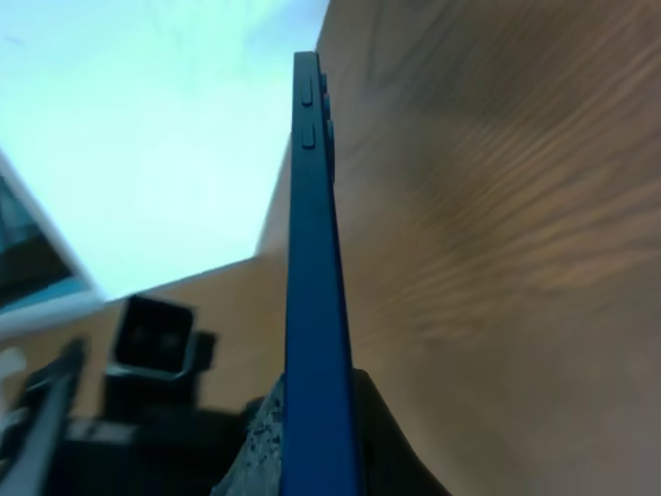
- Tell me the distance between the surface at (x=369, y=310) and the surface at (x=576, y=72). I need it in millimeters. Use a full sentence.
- The direct distance between the surface at (x=369, y=310) and the surface at (x=576, y=72) works out to 373 mm.
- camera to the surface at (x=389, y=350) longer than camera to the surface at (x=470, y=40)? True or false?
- True
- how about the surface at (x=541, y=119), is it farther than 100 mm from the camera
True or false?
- True
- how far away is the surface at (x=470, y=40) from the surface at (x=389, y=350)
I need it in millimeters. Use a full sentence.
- The real-world distance between the surface at (x=389, y=350) and the surface at (x=470, y=40) is approximately 362 mm.
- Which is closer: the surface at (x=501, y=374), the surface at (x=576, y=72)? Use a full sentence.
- In this photo, of the surface at (x=501, y=374) and the surface at (x=576, y=72), the one closer to the camera is the surface at (x=576, y=72).
